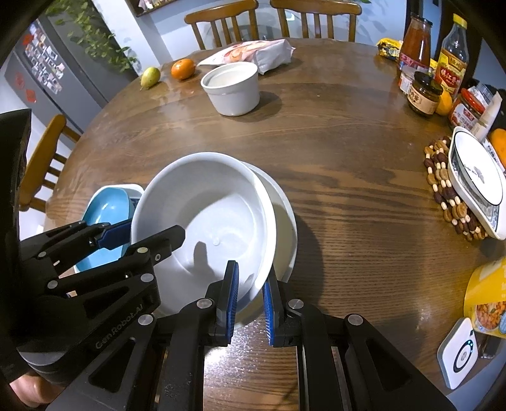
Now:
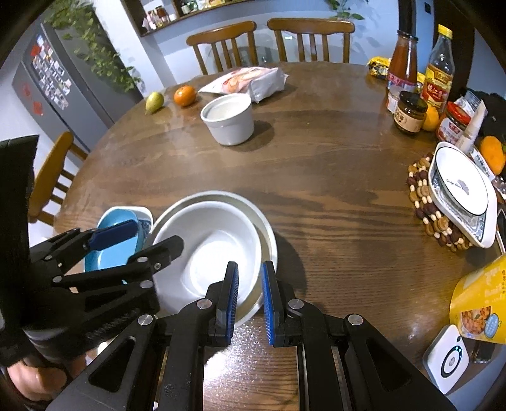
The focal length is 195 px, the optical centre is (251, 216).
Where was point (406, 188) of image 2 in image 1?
[424, 169]
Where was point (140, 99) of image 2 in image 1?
[136, 77]
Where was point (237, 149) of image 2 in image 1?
[241, 120]
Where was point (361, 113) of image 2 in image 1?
[373, 90]
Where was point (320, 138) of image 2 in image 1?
[332, 111]
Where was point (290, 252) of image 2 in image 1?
[305, 233]
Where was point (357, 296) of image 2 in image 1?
[377, 284]
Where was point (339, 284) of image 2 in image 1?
[358, 270]
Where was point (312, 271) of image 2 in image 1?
[328, 255]
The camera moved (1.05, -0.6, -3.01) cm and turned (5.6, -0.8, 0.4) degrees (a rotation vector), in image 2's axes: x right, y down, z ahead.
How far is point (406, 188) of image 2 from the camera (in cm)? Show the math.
Same point in image 1: (424, 169)
Lens distortion: too large to triangulate
Depth ≈ 21.3 cm
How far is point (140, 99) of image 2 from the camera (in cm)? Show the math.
Same point in image 1: (136, 77)
Lens distortion: too large to triangulate
Depth ≈ 120.7 cm
